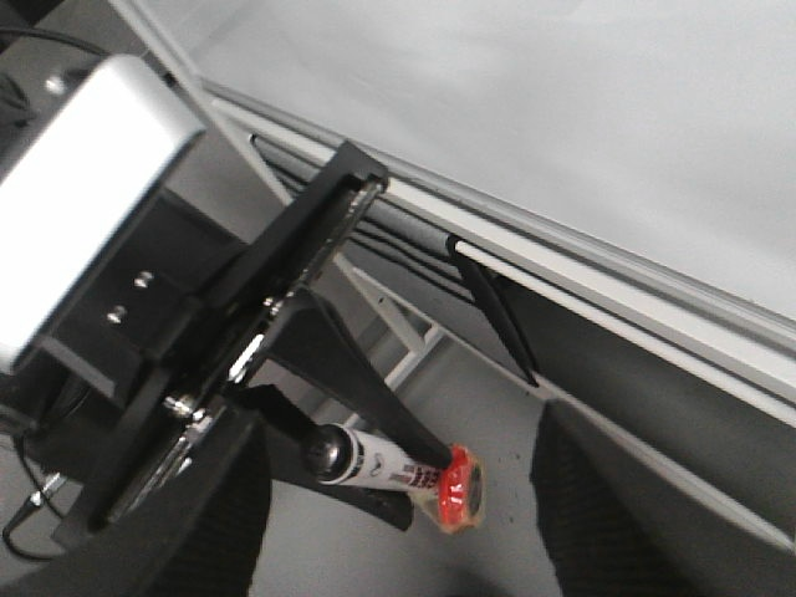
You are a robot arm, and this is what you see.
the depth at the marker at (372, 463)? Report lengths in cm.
17.3 cm.
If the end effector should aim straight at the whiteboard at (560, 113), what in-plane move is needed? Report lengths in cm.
7.4 cm right, 4.6 cm up.
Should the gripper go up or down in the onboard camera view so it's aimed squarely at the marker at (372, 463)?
Down.
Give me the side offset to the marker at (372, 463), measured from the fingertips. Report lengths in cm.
0.9 cm left.
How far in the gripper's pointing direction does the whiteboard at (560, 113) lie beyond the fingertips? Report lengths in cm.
19.0 cm.
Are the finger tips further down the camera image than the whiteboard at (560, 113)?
Yes.
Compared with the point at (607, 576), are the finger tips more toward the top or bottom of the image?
Top.
